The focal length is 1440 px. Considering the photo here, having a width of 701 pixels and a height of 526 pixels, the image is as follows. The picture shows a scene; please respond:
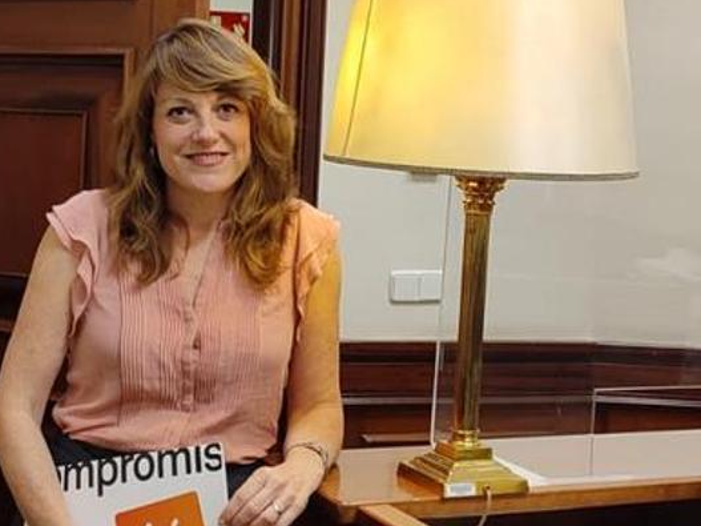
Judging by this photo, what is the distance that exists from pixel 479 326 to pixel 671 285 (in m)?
1.37

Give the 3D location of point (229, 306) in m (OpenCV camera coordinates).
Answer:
(-0.15, 0.06, 1.86)

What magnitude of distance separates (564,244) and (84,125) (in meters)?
0.98

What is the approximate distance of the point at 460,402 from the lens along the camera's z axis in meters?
1.88

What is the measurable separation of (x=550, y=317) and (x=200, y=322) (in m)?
1.30

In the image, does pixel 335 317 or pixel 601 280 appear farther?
pixel 601 280

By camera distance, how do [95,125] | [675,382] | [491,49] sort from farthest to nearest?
[675,382], [95,125], [491,49]

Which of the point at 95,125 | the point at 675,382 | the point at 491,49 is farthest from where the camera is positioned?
the point at 675,382

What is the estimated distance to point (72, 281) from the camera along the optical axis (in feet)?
6.03

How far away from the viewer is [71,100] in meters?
2.67

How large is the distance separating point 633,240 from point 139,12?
1151 mm

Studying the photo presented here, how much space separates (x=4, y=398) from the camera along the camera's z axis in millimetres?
1826

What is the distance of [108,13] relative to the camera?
8.58 feet

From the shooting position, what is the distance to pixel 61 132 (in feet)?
8.79

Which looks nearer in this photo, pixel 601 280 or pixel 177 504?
pixel 177 504

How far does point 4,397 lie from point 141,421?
0.17 meters

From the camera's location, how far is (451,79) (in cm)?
171

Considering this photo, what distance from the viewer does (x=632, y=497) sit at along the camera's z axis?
74.3 inches

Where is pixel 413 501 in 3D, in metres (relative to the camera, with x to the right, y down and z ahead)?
(0.08, 0.30, 1.81)

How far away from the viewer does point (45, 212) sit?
2693 mm

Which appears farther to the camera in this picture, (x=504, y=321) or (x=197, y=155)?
(x=504, y=321)

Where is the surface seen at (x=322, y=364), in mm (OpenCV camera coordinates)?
(-37, 134, 1923)

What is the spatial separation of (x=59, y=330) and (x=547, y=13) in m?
0.73
